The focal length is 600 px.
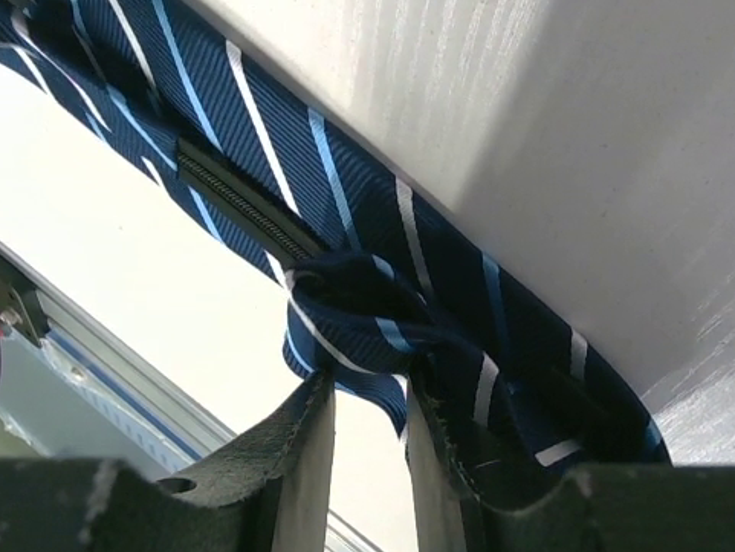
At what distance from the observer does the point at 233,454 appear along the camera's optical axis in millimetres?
88

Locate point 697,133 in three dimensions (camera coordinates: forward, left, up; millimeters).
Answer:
(102, -58, 25)

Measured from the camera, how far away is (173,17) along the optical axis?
0.146 metres

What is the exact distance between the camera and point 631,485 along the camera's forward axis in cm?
3.1

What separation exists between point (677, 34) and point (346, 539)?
0.889ft

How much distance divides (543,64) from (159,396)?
0.295 metres

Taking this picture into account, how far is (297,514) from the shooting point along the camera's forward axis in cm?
8.0

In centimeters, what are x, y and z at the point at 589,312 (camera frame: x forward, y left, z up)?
(13.8, -5.3, -0.9)

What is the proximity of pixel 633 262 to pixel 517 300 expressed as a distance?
2.6cm

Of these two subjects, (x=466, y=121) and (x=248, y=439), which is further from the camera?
(x=466, y=121)

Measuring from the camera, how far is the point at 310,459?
90mm

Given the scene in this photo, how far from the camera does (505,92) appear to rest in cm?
12.0

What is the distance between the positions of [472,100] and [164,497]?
10.7 centimetres

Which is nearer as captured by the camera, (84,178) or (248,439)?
(248,439)

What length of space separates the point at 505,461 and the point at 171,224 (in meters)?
0.165

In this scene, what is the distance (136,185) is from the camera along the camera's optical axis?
0.213 meters

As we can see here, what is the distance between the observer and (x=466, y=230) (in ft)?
0.480

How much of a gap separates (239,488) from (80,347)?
34.5cm

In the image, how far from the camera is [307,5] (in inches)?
5.34

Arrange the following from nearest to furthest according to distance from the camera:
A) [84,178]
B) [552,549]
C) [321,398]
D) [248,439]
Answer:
[552,549], [248,439], [321,398], [84,178]

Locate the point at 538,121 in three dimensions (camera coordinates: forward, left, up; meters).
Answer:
(0.119, -0.035, 0.031)

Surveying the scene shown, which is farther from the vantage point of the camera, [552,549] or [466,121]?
[466,121]

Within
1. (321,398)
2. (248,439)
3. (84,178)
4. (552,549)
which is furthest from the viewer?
(84,178)
